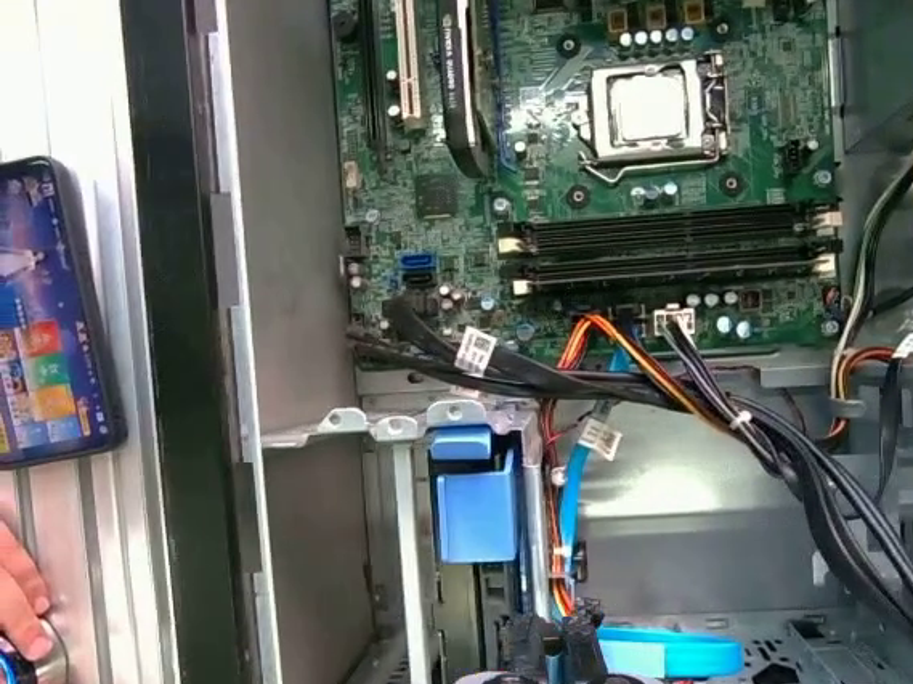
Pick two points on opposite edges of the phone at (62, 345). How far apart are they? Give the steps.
True size ≈ 16.2 cm
Opposite edges: (62, 167), (62, 458)
Size in pixels = 458 - 167 = 291 px
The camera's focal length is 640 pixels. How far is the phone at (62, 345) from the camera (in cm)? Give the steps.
Depth = focal length × true size / size in pixels = 640 × 16.2 / 291 = 35.6 cm
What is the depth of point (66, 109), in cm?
35.4
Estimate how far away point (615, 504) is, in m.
0.338
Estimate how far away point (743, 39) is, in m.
0.305
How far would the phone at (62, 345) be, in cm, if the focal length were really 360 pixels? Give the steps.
Depth = focal length × true size / size in pixels = 360 × 16.2 / 291 = 20.0 cm
